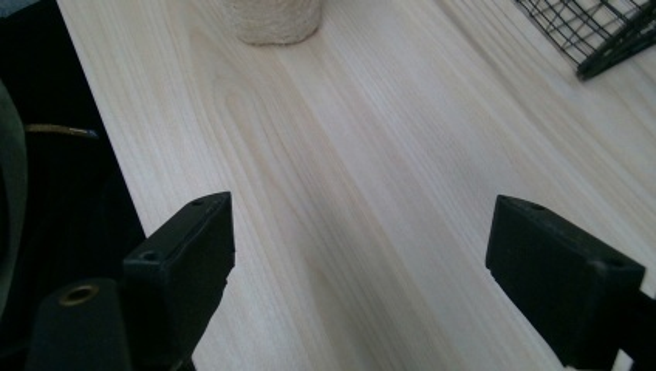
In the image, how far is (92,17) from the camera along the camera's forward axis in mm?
214

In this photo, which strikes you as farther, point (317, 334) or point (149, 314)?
point (317, 334)

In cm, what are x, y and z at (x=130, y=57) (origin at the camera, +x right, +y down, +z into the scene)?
(-12.0, -7.8, 20.4)

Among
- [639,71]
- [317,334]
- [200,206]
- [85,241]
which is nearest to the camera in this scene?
[200,206]

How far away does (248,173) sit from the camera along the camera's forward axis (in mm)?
178

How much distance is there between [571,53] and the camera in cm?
18.5

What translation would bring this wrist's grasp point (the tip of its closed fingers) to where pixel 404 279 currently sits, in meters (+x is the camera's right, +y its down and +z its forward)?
(0.028, 0.038, 0.047)

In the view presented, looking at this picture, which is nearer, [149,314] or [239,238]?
[149,314]

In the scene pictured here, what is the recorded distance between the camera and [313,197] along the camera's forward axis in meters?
0.17

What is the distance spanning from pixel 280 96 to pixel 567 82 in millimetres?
156

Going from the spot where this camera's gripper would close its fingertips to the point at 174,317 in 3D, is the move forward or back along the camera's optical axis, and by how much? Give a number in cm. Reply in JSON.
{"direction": "back", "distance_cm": 4.8}

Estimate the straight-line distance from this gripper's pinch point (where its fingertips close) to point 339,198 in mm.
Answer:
59

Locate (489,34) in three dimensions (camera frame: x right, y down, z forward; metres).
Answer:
(0.093, -0.086, 0.191)

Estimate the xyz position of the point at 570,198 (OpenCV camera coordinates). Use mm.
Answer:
(120, 7, 164)

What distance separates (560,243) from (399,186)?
10.2 cm

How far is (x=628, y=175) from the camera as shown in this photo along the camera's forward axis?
0.17 meters

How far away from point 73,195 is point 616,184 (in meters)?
0.38

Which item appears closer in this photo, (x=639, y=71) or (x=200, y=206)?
(x=200, y=206)

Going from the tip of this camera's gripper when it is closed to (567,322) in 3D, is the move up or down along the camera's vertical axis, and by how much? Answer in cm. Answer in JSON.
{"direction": "down", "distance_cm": 2.2}

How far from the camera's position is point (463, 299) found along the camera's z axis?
155mm

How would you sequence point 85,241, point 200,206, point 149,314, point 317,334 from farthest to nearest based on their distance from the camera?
point 85,241
point 317,334
point 200,206
point 149,314

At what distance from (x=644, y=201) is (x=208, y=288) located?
20.0cm

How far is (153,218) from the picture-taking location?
0.572 ft

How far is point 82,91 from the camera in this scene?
33.3cm

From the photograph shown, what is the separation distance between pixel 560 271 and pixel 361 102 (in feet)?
0.44

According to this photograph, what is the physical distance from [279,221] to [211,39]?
0.12 meters

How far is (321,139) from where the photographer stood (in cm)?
18.1
